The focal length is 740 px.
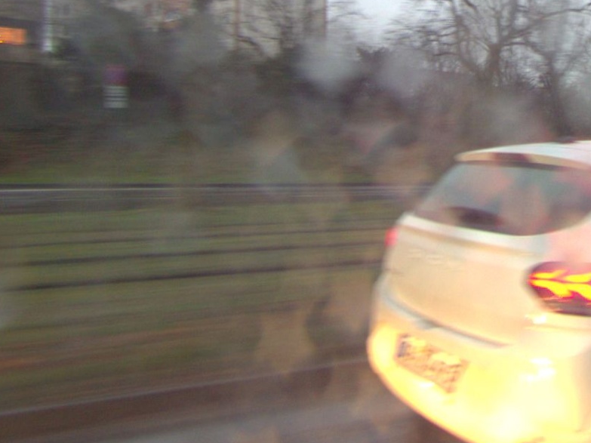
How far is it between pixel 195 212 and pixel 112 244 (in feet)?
13.3

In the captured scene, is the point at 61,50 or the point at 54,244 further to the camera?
the point at 61,50

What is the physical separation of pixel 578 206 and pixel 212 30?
28.3m

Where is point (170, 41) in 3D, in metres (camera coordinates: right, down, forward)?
(-4.36, -6.21, 27.36)

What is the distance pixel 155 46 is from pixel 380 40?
355 inches

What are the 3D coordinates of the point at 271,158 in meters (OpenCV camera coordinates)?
(-0.78, -2.18, 26.90)

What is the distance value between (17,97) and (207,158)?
252 inches

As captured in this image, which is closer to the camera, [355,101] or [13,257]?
[13,257]

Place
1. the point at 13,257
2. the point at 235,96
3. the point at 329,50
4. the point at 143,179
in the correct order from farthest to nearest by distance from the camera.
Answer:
the point at 329,50 → the point at 235,96 → the point at 143,179 → the point at 13,257

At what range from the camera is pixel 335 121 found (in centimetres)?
2971

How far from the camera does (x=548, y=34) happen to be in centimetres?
3239

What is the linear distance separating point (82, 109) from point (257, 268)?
69.5 ft

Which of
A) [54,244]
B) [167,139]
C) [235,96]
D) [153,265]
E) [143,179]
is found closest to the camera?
[153,265]

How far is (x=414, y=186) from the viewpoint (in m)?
2.63

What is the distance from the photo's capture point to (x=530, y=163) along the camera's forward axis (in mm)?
2609

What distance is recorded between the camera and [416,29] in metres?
46.7

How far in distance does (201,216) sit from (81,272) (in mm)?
5273

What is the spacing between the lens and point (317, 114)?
2997 centimetres

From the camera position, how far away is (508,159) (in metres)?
2.61

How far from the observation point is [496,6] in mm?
5875

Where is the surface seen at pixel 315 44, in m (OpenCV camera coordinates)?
(0.86, -7.45, 32.53)

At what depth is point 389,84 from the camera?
3255cm

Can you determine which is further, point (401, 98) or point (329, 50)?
point (329, 50)
